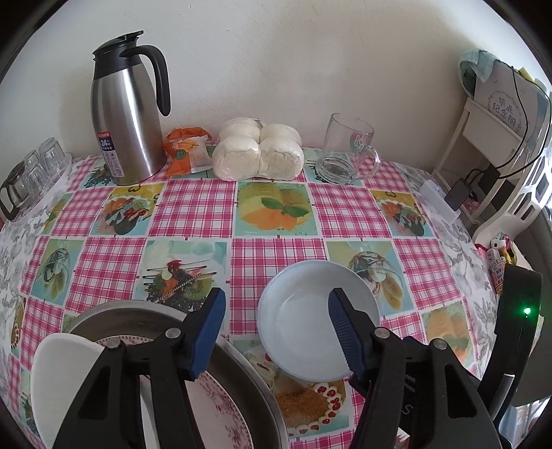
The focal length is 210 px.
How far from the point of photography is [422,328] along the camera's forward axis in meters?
0.22

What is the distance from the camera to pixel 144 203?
29.5 centimetres

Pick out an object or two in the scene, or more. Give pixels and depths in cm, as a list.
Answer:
- patterned plate (221,404): 12.5 cm
- tablecloth (193,207): 29.7 cm
- pale blue bowl (311,321): 19.5 cm
- table (276,207): 31.3 cm
- metal basin (242,363): 13.7 cm

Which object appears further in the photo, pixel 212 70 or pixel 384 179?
pixel 384 179

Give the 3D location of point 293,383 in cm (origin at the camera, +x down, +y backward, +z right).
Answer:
(14.8, -17.7, 1.8)

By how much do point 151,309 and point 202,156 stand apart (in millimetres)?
270

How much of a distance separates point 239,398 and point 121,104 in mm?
398

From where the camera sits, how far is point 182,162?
31.7cm

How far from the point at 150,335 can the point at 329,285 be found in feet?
0.58

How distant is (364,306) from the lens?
7.32 inches

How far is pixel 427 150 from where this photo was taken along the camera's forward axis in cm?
47.1

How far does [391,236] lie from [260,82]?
38.9cm

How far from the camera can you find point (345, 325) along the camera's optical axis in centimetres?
8.4

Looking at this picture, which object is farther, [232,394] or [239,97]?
[239,97]

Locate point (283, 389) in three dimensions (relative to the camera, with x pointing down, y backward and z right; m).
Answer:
(0.152, -0.172, 0.009)

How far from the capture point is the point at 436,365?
0.157ft

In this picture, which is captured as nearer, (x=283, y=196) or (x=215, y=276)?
(x=215, y=276)

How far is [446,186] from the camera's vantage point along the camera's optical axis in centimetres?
45.2
